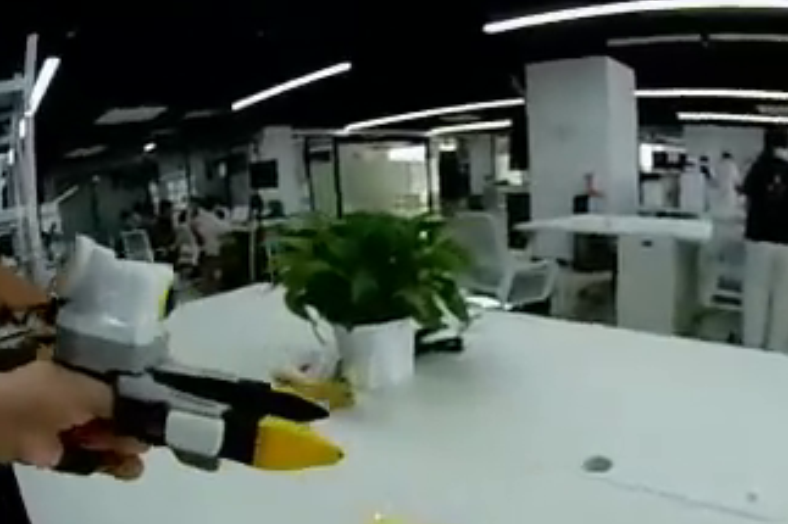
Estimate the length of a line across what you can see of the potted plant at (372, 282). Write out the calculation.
Actual span ≈ 26.4 cm
Endpoints: (327, 320), (442, 225)
Span in pixels = sqrt((442 - 327)^2 + (320 - 225)^2) = 149 px
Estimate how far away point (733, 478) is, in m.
0.584
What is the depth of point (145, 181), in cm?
506.5
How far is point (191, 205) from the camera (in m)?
5.411
